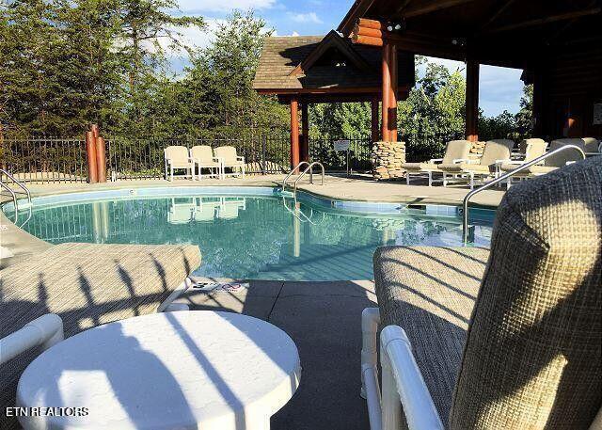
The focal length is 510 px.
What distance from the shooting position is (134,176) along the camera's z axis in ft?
52.2

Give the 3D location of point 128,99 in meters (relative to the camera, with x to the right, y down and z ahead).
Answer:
(-6.37, -4.27, 18.88)

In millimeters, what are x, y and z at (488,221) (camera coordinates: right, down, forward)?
(2697, 95, 7352)

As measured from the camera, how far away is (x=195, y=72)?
809 inches

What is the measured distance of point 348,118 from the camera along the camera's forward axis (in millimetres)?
24516

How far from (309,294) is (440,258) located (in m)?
1.21

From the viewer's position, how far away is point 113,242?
7.30 m

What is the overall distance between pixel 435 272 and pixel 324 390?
2.42ft

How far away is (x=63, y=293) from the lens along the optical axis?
88.5 inches

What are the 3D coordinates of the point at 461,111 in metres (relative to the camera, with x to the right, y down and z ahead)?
(7.00, -4.51, 22.31)

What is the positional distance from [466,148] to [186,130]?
1236 cm

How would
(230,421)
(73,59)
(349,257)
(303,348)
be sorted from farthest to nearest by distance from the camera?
(73,59) → (349,257) → (303,348) → (230,421)

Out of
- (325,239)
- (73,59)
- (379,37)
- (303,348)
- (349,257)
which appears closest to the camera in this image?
(303,348)

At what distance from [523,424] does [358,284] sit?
313cm

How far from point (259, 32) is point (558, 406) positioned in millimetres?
24563

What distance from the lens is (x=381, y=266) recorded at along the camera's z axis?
8.16ft

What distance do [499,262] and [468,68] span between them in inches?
549

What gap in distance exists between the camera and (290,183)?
12.6 meters

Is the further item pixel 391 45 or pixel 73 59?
pixel 73 59

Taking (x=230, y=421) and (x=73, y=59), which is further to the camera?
(x=73, y=59)

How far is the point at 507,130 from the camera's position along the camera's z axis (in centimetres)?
1791

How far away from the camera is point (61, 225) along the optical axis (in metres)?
8.78

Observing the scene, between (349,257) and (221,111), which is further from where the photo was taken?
(221,111)
